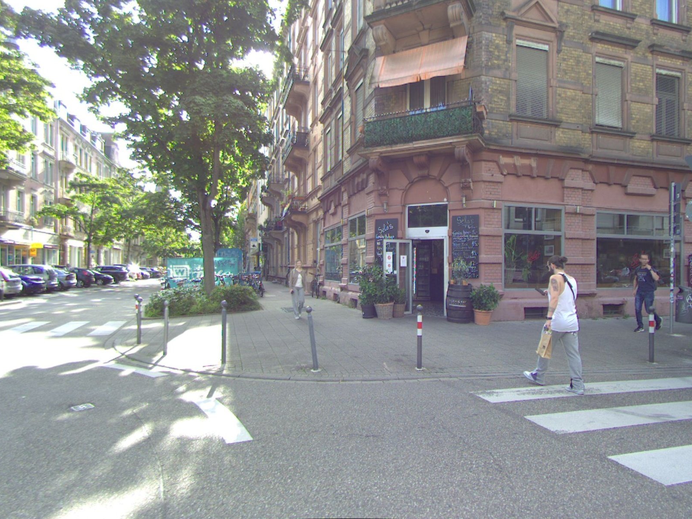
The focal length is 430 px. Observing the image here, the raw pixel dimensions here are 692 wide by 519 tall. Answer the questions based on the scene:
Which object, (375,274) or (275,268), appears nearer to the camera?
(375,274)

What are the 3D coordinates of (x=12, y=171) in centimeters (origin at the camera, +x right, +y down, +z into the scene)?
(-2391, -610, 3094)

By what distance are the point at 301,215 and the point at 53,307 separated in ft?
39.3

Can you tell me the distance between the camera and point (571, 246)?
1208 centimetres

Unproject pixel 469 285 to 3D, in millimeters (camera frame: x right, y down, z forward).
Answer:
(3200, 633, 10926)

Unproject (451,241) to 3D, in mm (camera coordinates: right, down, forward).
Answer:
(2846, -459, 11406)

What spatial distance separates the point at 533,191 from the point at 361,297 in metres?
5.54

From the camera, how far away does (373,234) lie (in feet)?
41.1

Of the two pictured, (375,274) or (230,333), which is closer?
(230,333)

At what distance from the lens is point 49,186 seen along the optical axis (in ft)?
132

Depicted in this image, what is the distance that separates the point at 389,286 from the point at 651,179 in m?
8.91

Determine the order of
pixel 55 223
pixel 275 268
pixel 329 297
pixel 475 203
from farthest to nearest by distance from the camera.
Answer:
pixel 55 223 > pixel 275 268 > pixel 329 297 > pixel 475 203

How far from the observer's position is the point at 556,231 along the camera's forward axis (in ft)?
39.1

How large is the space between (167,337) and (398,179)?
23.9 ft

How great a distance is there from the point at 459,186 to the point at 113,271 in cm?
3860

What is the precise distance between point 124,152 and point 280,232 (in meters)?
18.0

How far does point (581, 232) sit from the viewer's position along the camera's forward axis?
12321 mm

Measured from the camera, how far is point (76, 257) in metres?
48.9

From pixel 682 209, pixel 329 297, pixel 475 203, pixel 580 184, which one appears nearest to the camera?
pixel 682 209

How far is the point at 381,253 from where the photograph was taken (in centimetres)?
1185

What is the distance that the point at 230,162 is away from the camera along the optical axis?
634 inches

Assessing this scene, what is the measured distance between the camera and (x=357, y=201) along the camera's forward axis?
14.2m

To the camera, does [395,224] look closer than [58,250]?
Yes
